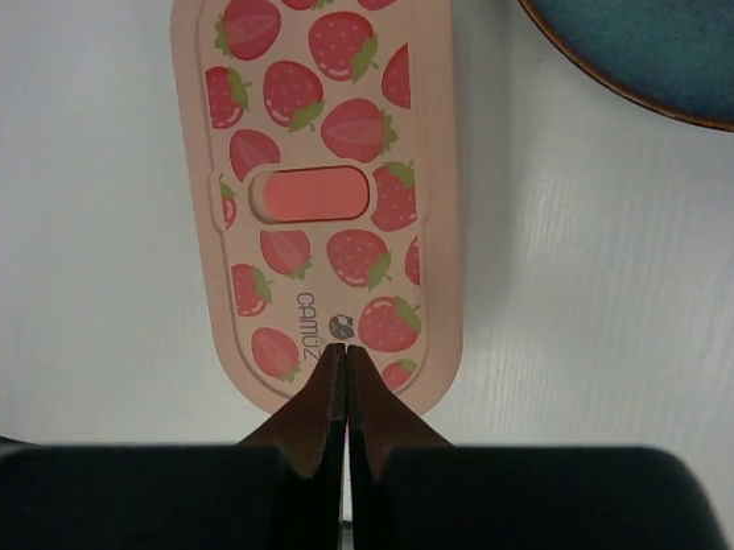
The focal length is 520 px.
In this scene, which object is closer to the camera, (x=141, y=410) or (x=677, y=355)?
(x=677, y=355)

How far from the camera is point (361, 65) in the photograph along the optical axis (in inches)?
6.80

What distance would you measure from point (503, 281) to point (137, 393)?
0.207 m

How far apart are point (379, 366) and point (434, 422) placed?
0.231 ft

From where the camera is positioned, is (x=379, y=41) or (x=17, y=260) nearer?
(x=379, y=41)

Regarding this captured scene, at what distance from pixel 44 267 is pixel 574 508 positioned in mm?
313

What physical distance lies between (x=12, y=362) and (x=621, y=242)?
1.096 feet

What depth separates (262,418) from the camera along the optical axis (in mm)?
270

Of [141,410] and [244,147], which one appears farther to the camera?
[141,410]

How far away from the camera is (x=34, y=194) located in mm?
270

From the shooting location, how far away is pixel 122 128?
0.822 ft

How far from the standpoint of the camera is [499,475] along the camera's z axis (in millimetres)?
33

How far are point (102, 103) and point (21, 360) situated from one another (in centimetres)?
16.2

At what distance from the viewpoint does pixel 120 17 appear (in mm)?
238

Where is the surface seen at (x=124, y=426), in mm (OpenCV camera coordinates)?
(-140, 88, 291)

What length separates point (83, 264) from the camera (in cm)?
27.3

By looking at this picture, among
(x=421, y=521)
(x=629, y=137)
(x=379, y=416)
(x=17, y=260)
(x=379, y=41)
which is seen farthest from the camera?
(x=17, y=260)

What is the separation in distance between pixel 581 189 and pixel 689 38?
61mm

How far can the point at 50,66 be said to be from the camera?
251 mm

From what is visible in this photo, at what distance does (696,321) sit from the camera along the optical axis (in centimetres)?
21.4

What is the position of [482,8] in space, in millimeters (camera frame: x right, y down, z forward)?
(45, -104, 206)

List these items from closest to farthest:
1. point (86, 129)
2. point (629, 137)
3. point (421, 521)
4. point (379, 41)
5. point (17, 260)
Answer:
1. point (421, 521)
2. point (379, 41)
3. point (629, 137)
4. point (86, 129)
5. point (17, 260)

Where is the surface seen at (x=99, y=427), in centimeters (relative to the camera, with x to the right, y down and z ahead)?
(-15.7, 9.0, 29.5)
